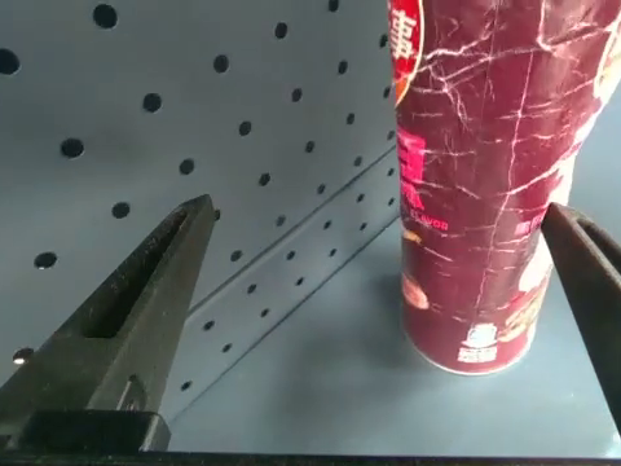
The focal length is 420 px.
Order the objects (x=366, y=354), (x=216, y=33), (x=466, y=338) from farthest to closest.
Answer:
(x=366, y=354) > (x=466, y=338) > (x=216, y=33)

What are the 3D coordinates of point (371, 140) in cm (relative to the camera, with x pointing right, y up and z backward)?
(3.0, 4.5, -20.6)

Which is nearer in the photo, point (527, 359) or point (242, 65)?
point (242, 65)

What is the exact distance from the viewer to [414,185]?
5.05 inches

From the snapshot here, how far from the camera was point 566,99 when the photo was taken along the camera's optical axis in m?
0.09

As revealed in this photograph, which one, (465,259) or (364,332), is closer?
(465,259)

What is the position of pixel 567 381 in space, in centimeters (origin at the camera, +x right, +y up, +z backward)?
(12.0, -6.9, -18.7)

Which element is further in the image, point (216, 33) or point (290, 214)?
point (290, 214)

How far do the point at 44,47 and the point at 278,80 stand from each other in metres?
0.07

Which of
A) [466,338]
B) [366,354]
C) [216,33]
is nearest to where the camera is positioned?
[216,33]

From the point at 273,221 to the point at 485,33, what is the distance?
0.386 feet

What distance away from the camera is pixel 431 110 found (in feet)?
0.35

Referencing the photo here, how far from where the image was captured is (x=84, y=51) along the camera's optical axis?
0.353ft

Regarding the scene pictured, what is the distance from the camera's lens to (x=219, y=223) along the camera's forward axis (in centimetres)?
16.5

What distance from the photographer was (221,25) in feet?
0.42

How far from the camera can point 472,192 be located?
0.380 ft

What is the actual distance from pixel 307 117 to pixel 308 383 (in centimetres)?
12.3

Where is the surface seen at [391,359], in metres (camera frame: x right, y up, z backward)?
(0.040, -0.062, -0.205)

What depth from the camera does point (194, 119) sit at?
5.40 inches

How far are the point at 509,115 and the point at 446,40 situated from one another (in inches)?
0.91

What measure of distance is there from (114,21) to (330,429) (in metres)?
0.17

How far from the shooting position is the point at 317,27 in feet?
0.50

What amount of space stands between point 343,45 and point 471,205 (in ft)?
0.28
